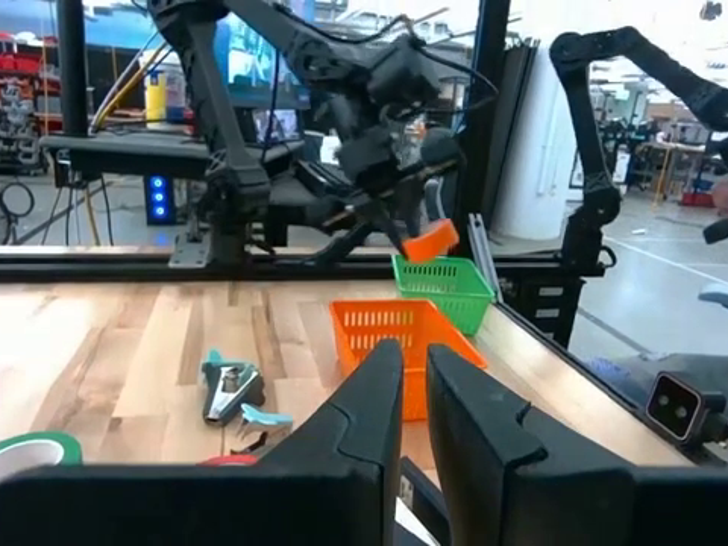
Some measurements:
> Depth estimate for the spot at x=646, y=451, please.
Somewhere near 15.6 inches.
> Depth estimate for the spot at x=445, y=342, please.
Somewhere near 18.6 inches.
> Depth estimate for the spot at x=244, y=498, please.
Somewhere near 1.4 inches.
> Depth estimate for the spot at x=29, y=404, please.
Somewhere near 15.3 inches.
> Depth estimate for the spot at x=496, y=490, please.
Somewhere near 2.5 inches.
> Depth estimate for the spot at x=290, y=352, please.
Somewhere near 20.2 inches.
